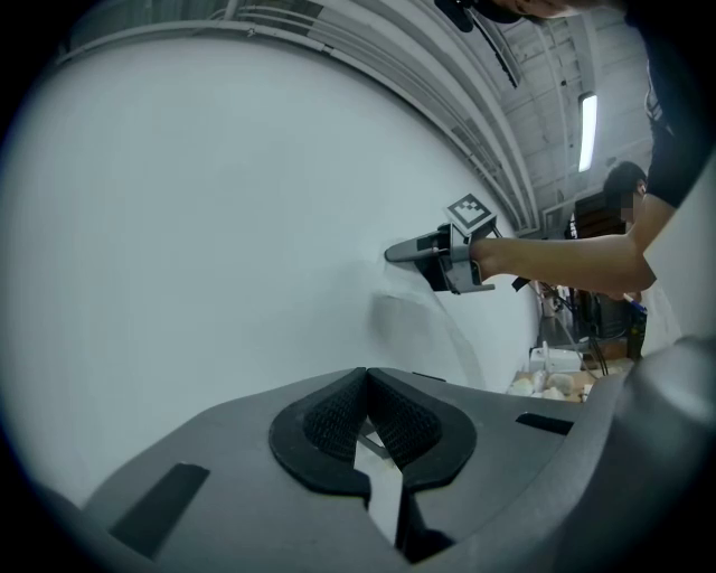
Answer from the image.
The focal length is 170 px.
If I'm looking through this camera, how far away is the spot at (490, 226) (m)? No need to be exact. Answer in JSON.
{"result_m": 0.22}

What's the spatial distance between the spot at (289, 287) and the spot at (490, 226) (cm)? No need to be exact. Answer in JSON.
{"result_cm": 33}

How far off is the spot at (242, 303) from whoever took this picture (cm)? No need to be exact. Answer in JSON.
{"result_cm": 20}

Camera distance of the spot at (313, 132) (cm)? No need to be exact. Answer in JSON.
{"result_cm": 34}

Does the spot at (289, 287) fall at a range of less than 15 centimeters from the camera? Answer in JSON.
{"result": false}

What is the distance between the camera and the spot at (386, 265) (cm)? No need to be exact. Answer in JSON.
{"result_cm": 28}

